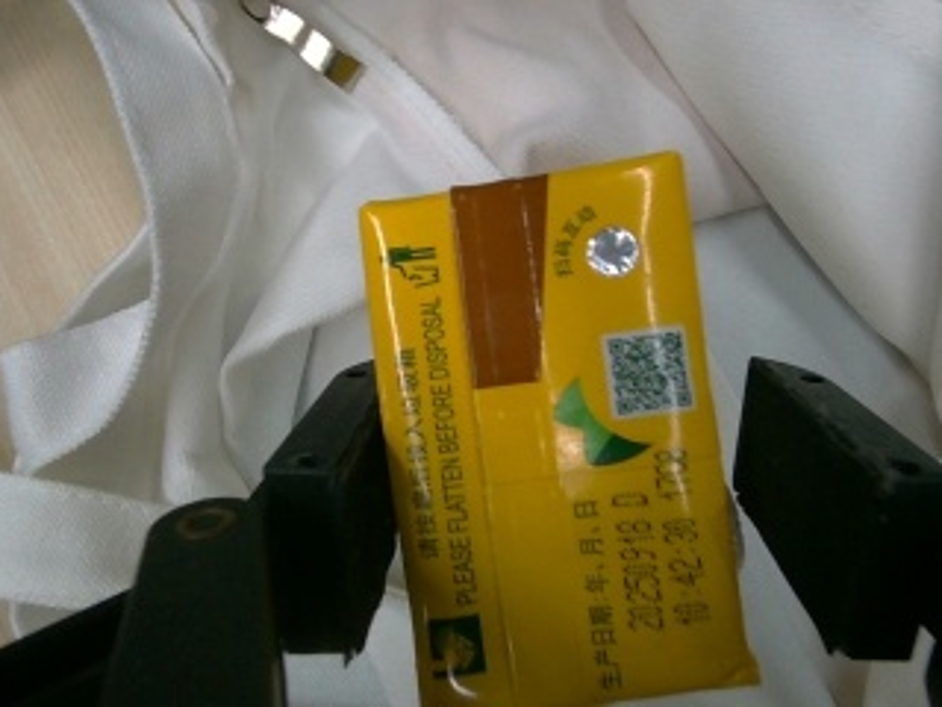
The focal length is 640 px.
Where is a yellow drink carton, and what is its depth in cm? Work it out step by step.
Location: (557, 428)
Edge pixels: (389, 467), (715, 418)
Size in the image = √((715 − 389)² + (467 − 418)²) = 330 px
Actual size ≈ 3.7 cm
Distance from the camera = focal length × actual size / size in the image = 640 × 3.7 / 330 = 7.2 cm
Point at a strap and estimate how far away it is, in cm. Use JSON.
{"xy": [22, 516], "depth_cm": 12.8}
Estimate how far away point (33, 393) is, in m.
0.124
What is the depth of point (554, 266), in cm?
7.5
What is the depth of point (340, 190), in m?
0.159
